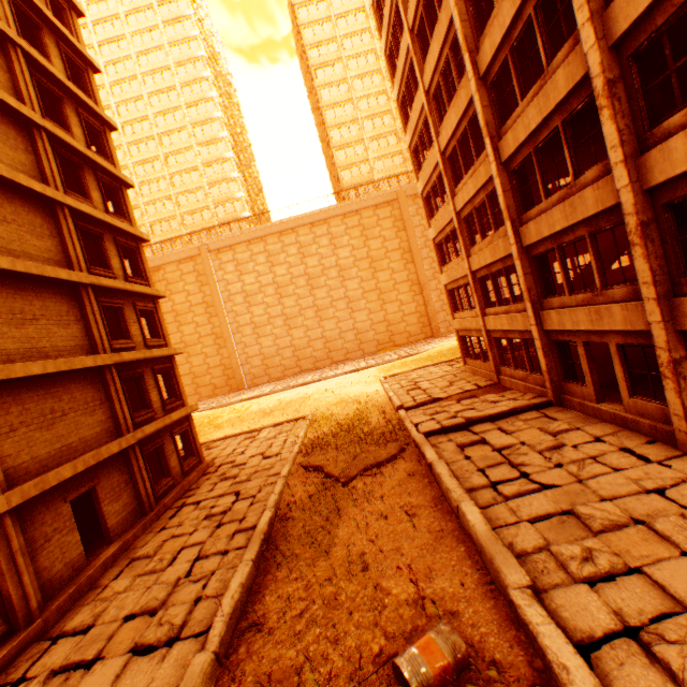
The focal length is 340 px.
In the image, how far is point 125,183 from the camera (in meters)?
17.4

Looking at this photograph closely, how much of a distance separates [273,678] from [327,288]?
127 feet

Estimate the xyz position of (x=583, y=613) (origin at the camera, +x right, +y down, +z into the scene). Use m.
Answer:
(3.27, 3.68, 4.68)

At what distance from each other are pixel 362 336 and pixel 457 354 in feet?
50.0

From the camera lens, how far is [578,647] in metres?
4.29

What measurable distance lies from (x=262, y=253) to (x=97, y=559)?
36422mm

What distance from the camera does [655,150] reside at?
6.69 m

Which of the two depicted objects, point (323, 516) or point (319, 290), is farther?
point (319, 290)

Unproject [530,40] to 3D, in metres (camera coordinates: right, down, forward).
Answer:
(6.03, -9.76, 11.05)

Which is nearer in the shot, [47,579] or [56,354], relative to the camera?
[47,579]

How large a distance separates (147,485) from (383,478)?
9.10 metres

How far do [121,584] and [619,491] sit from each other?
40.6 ft

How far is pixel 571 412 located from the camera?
37.3 ft

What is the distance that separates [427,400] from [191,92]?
58321 mm

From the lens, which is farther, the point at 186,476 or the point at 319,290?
the point at 319,290

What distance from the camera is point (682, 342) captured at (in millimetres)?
7324

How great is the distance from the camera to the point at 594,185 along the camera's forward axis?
328 inches

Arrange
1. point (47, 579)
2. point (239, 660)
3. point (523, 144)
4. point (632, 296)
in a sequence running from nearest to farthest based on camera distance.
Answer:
point (239, 660), point (632, 296), point (47, 579), point (523, 144)

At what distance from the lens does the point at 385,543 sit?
804 centimetres

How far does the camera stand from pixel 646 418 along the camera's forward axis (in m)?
8.81

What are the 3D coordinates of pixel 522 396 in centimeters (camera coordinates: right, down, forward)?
(728, 216, 1398)

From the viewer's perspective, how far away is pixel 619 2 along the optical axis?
21.7ft

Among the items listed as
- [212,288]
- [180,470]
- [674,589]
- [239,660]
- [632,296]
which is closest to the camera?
[674,589]
